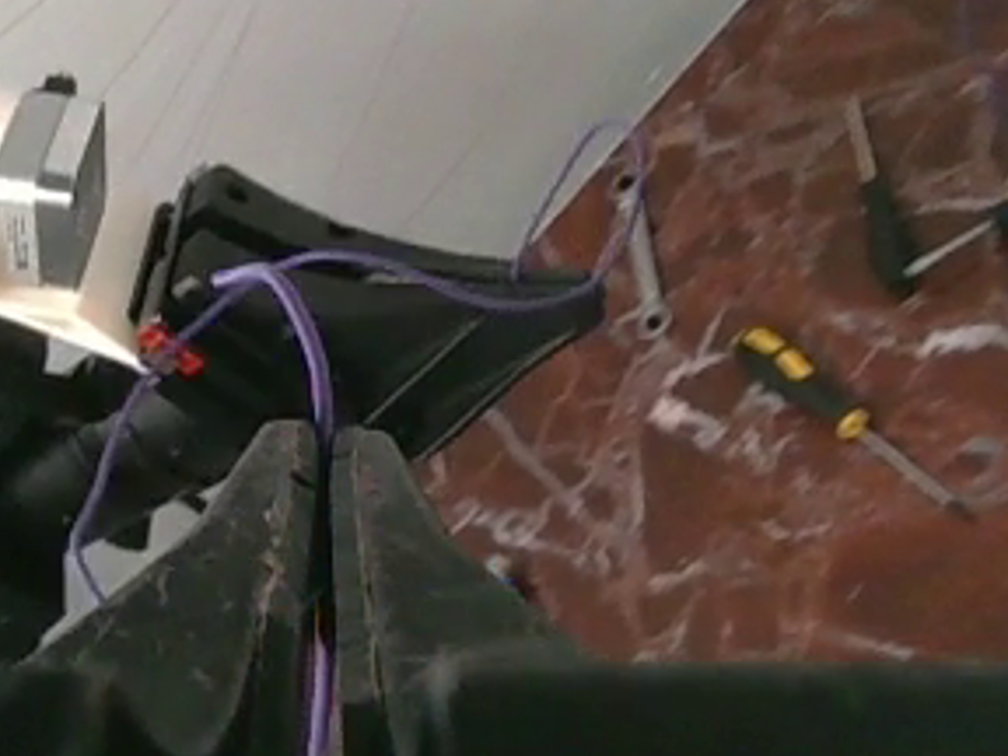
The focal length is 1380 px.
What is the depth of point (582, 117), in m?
0.955
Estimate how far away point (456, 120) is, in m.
0.914
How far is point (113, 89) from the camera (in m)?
0.809
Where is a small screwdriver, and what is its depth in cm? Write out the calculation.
Position in the image: (775, 365)
Edge pixels: (741, 337), (970, 509)
Span in pixels = √((970 - 741)² + (509 - 337)²) = 286 px
Actual span ≈ 14.3 cm
Distance from the camera = focal length · actual span / span in pixels = 1380 · 14.3 / 286 = 69.0 cm
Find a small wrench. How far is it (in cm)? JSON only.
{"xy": [628, 180], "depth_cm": 87.7}
